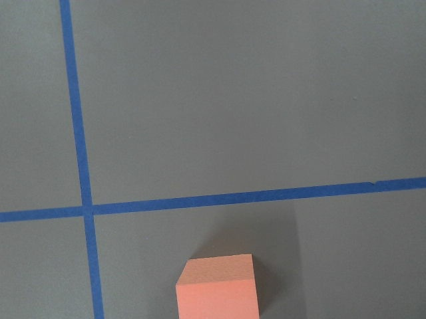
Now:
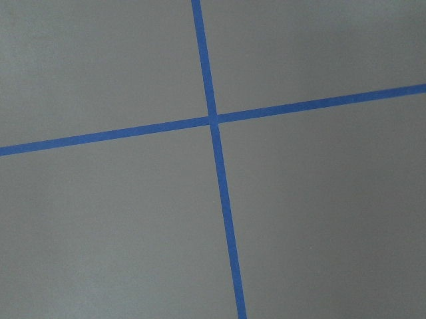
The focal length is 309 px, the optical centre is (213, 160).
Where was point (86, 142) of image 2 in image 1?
out of view
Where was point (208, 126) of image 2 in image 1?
[82, 216]
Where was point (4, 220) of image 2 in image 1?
out of view
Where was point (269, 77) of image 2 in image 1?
[154, 164]
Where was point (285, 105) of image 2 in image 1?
[173, 199]
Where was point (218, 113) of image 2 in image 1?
[93, 203]
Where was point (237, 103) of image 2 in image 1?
[117, 193]
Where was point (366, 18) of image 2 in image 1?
[275, 99]
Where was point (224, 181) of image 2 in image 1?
[98, 283]
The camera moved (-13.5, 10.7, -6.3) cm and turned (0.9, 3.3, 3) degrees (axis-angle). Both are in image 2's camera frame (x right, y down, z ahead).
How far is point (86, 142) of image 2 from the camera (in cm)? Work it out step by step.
Same point in image 1: out of view, so can't triangulate
Depth by eye ≈ 35.8 cm
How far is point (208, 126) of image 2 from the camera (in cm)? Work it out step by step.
Same point in image 1: (82, 216)
Lens distortion: small
Without the rotation = (82, 216) rotated by (-0.9, -3.3, -3) degrees = (63, 230)
Shift in x = 63 − 208 = -145 px
Pixels from centre = 63 − 213 = -150 px
Depth = (focal length × move right − pixels from centre × move ahead) / shift = (309 × (-13.5) − (-150) × (-6.3)) / (-145) = (-4171.5 − 945) / (-145) = -5116.5 / (-145) = 35.3 cm
